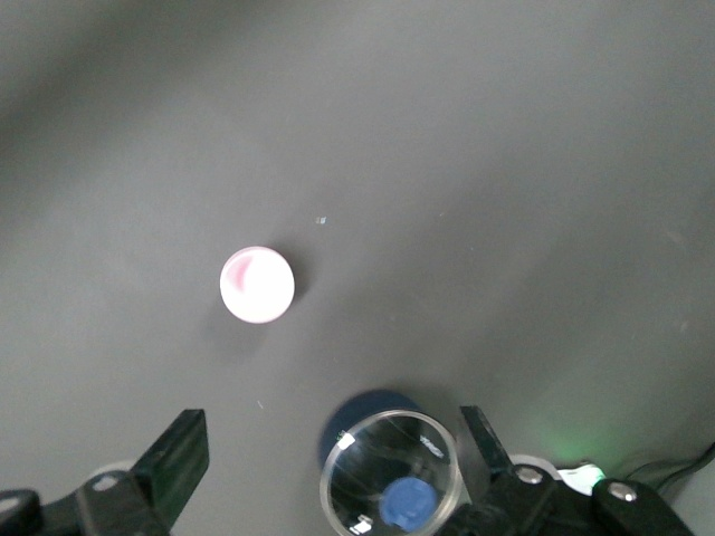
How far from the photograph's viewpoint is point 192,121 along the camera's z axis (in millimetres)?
502

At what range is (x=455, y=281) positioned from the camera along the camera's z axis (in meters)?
0.599

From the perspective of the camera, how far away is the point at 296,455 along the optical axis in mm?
563

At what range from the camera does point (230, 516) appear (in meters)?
0.547

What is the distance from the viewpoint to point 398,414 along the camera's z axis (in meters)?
0.501

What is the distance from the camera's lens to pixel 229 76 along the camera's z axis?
1.665 feet

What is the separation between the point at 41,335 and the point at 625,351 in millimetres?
801

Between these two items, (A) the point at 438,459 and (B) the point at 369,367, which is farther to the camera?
(B) the point at 369,367

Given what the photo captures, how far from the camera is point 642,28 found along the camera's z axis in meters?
0.641

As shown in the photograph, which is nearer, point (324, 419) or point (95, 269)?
point (95, 269)

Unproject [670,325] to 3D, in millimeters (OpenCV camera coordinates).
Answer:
(503, 86, 697)

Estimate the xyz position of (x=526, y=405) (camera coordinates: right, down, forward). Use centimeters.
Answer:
(24.7, 19.9, 64.2)

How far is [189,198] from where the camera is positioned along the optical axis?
508 millimetres

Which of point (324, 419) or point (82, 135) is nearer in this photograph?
point (82, 135)

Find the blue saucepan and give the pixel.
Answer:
(391, 478)

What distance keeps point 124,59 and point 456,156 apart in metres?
0.415

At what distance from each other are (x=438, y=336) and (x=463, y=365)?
0.058 m

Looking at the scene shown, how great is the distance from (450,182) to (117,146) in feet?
1.343
